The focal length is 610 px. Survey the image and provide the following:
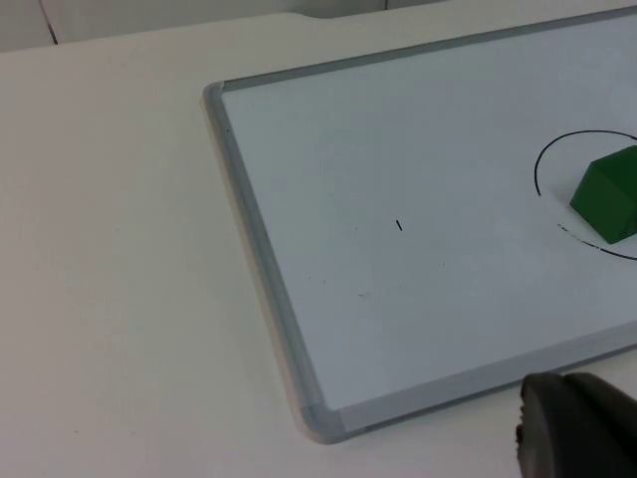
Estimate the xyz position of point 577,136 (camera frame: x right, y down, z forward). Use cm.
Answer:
(23.9, -10.6, 57.7)

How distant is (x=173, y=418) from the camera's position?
1.314 ft

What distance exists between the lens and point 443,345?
434 millimetres

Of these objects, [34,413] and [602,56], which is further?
[602,56]

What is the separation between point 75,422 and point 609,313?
0.38 meters

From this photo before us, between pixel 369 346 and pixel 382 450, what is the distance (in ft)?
0.24

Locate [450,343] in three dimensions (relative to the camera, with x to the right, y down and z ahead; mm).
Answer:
(91, 66, 435)

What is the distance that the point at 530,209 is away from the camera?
0.52 metres

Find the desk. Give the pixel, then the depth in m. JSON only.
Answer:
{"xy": [119, 250], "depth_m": 0.492}

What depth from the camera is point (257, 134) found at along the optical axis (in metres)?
0.58

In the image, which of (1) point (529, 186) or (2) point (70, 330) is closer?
(2) point (70, 330)

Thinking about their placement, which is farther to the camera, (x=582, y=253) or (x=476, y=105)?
(x=476, y=105)

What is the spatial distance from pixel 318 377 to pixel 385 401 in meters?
0.05

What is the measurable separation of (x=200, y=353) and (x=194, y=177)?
7.14 inches

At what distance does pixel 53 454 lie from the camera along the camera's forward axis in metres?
0.39

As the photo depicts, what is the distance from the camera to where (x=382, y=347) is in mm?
433

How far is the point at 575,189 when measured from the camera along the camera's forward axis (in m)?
0.53

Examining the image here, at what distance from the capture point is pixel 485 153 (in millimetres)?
561
